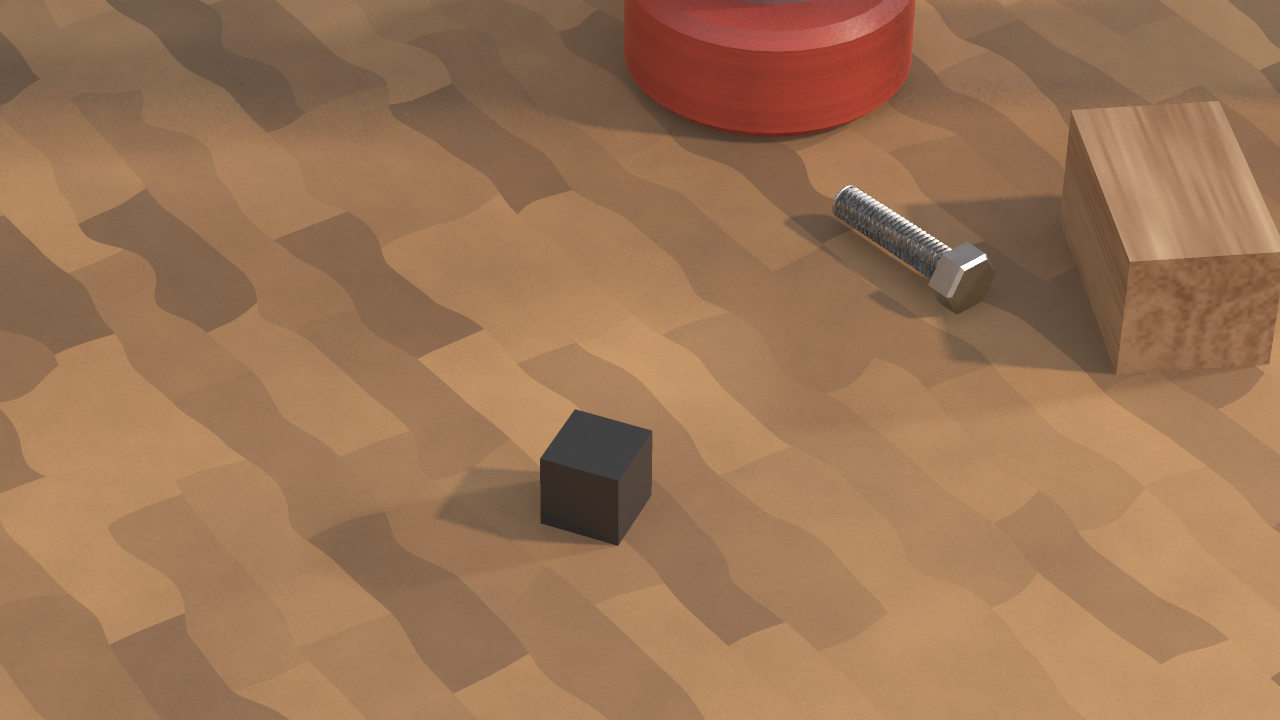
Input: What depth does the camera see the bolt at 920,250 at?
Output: Approx. 90.0 centimetres.
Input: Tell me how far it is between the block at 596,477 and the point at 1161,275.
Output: Approx. 15.6 centimetres.
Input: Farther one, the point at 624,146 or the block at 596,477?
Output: The point at 624,146.
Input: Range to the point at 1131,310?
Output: Approx. 86.4 centimetres.
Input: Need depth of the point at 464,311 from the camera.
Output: Approx. 89.5 centimetres.
